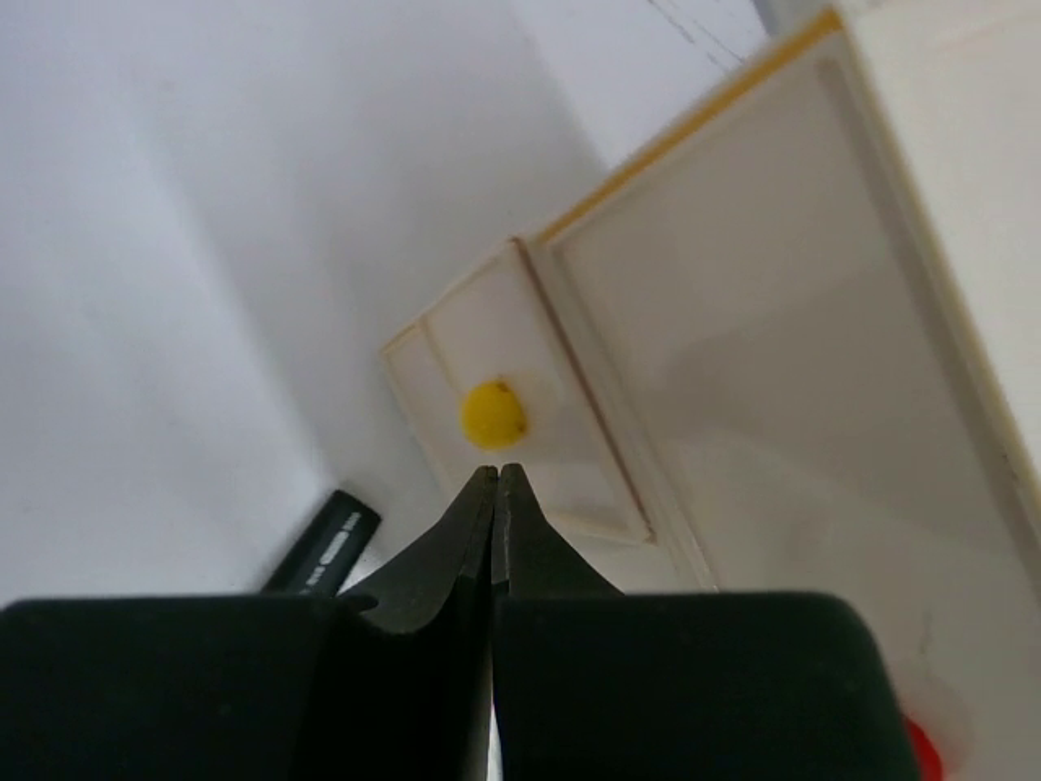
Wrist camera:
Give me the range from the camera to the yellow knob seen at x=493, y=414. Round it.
That's 0.17 m.
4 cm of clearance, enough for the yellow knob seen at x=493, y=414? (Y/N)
Y
